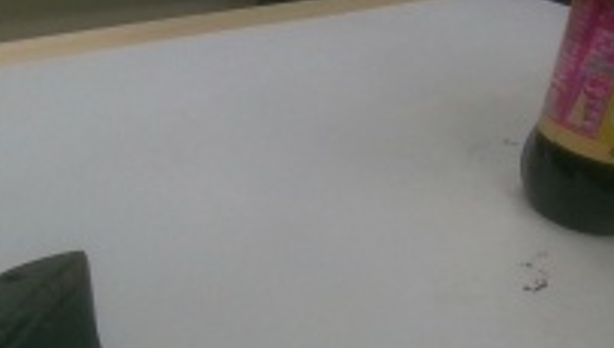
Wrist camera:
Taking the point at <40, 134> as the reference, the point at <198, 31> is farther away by 8.7 in.
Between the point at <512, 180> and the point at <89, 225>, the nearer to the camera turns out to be the point at <89, 225>.
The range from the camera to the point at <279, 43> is 18.3 in.
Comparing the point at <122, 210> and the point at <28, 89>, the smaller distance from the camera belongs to the point at <122, 210>.
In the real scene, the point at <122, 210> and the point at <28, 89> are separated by 5.3 in, point to point.
